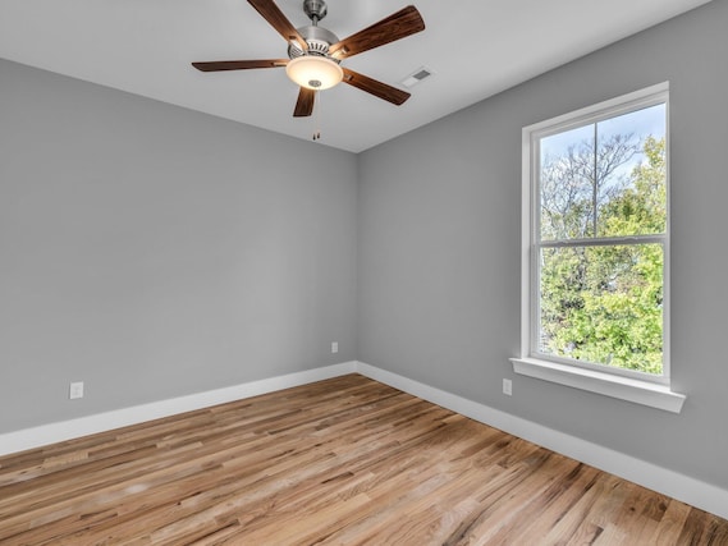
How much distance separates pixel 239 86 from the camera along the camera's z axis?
2.92 meters

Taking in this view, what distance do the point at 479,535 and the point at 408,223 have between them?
271 cm

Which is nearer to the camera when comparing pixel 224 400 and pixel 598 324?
pixel 598 324

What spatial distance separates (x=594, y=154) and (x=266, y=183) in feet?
9.54

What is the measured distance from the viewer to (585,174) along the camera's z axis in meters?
2.51

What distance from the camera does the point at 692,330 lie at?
1.94 m

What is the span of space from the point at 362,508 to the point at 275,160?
10.6 feet

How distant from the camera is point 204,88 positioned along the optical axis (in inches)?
118

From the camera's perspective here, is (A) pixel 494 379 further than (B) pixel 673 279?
Yes

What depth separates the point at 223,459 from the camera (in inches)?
100

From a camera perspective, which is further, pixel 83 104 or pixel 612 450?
pixel 83 104

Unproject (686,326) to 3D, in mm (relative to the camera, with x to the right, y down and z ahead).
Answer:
(1776, 295, 1965)

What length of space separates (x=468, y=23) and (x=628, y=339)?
7.03 feet

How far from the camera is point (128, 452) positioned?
2671 mm

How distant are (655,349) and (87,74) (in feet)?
14.1

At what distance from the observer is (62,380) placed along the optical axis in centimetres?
284

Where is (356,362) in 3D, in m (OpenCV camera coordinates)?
(-0.08, 1.08, 4.50)

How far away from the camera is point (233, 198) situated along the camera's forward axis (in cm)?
362

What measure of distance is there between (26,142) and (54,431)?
2090 millimetres

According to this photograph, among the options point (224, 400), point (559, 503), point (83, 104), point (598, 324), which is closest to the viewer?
point (559, 503)

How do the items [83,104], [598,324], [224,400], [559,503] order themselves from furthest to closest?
[224,400] > [83,104] > [598,324] > [559,503]

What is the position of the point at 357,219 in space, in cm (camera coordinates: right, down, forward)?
(-7, -66, 453)

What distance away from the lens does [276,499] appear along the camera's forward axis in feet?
6.89
